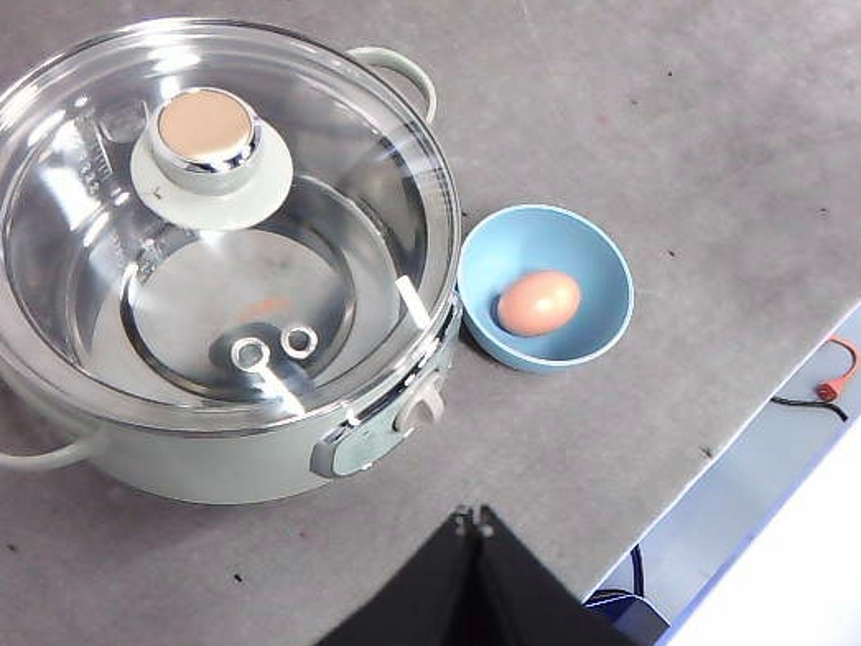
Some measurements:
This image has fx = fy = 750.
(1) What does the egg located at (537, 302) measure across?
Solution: about 5.4 cm
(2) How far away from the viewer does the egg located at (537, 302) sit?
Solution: about 49.5 cm
